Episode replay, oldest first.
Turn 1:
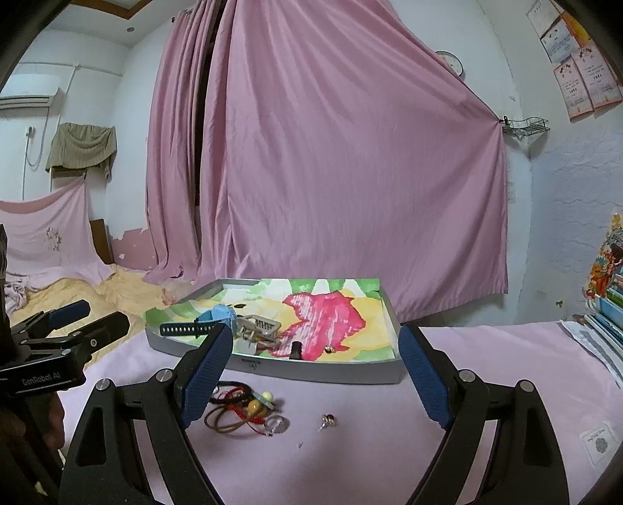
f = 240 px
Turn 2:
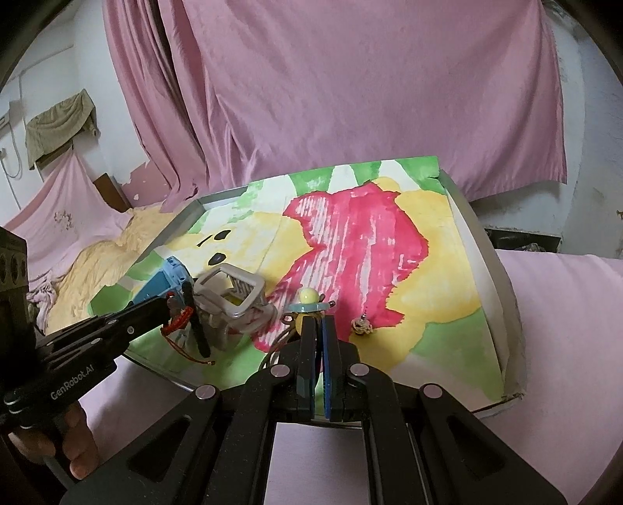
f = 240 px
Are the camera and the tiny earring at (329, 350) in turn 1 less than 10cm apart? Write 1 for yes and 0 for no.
0
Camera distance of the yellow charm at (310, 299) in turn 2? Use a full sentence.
Along the camera's viewing axis, the yellow charm at (310, 299) in turn 2 is 13.4cm out.
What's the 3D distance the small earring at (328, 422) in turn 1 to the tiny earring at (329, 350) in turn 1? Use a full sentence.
From the small earring at (328, 422) in turn 1 to the tiny earring at (329, 350) in turn 1 it is 11.7cm.
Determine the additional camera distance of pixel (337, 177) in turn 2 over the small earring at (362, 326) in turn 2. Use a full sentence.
How much farther pixel (337, 177) in turn 2 is than the small earring at (362, 326) in turn 2 from the camera: 12.2cm.
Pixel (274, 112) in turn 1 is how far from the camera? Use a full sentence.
From the lens, pixel (274, 112) in turn 1 is about 101.0cm away.
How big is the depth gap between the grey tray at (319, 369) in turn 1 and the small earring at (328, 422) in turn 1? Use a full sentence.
Seen from the camera, the grey tray at (319, 369) in turn 1 lies further off than the small earring at (328, 422) in turn 1 by about 4.8cm.
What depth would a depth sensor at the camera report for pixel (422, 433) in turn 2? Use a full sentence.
The camera's distance to pixel (422, 433) in turn 2 comes out to 5.4cm.
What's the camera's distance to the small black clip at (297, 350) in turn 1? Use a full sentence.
In camera coordinates, the small black clip at (297, 350) in turn 1 has a depth of 29.3cm.
